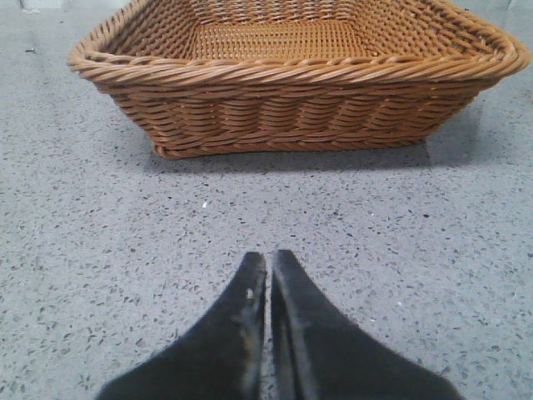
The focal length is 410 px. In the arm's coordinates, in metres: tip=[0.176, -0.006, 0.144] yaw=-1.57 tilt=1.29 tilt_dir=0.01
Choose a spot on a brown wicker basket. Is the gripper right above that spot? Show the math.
Brown wicker basket: at (291, 100)
Spot straight below the gripper: (262, 375)
Gap right in the image ≈ 0.013 m
Gap up in the image ≈ 0.125 m
Image right, in the arm's axes = (cos(yaw), sin(yaw)) = (cos(-1.57), sin(-1.57)) = (0.001, -1.000)
Image up, in the arm's axes = (-sin(yaw), cos(yaw)) = (1.000, 0.001)
Move = gap right * image right + gap up * image up = 0.013 * (0.001, -1.000) + 0.125 * (1.000, 0.001) = (0.125, -0.013) m
New position = tip + move = (0.176, -0.006) + (0.125, -0.013) = (0.301, -0.019) m
Length of the move = sqrt(0.125^2 + (-0.013)^2) = 0.126 m
Lined up (within 0.02 m)? 0.126 >= 0.02, so no
